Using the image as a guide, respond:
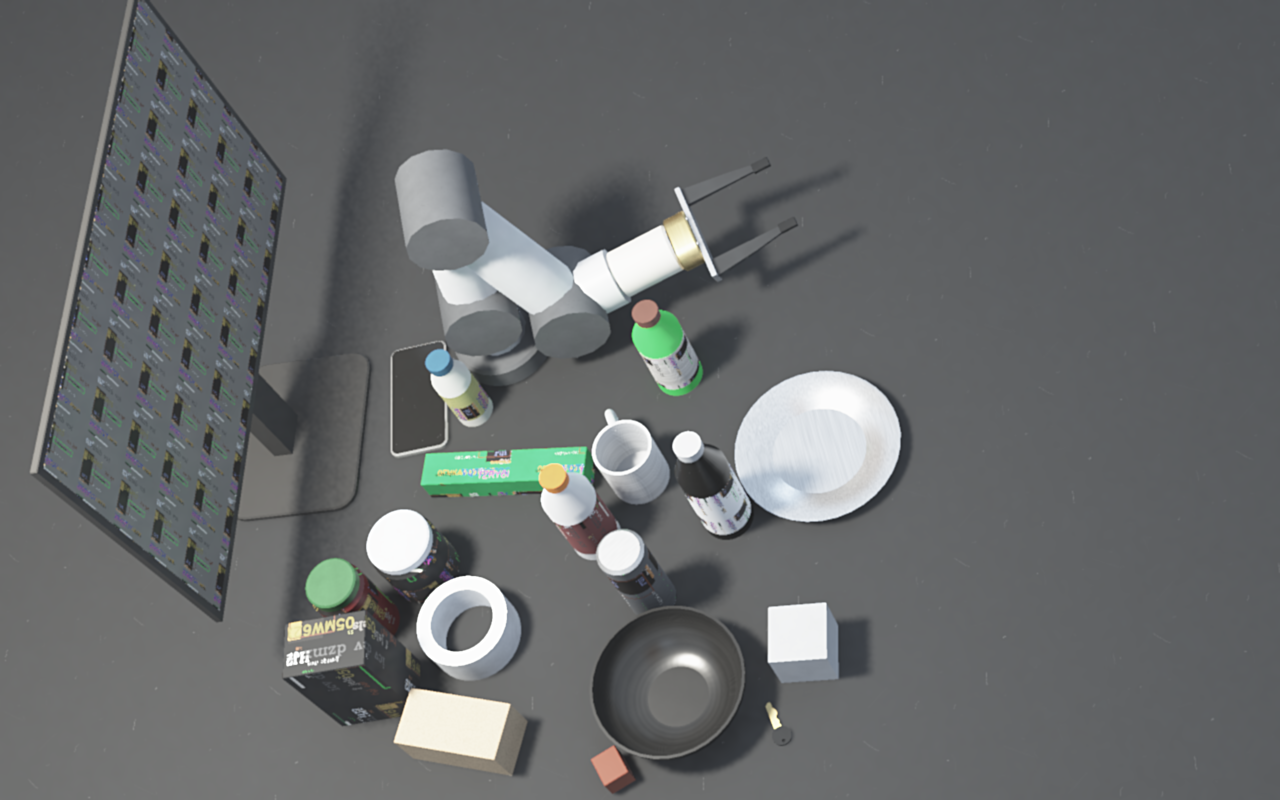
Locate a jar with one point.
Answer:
(412, 554)

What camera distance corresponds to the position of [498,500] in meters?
2.224

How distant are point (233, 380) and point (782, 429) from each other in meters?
0.637

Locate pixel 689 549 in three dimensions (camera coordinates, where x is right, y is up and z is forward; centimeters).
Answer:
(5.6, -16.8, 211.9)

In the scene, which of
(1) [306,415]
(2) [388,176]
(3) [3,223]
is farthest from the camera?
(3) [3,223]

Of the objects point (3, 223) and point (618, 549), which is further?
point (3, 223)

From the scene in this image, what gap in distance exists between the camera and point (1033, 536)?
200.7 centimetres

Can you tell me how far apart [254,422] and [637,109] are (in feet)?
2.105

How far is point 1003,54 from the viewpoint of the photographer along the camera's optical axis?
2324 millimetres

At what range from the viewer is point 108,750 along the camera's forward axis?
221.4 cm

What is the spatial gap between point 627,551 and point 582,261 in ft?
1.322

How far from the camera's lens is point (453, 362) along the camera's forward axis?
86.67 inches

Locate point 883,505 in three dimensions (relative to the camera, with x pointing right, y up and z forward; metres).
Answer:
(0.268, -0.116, 2.076)

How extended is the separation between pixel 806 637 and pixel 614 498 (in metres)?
0.328

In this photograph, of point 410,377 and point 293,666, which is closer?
point 293,666

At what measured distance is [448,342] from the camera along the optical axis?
2.215 m

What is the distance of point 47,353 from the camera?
2546 mm

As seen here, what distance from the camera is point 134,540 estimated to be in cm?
193.3
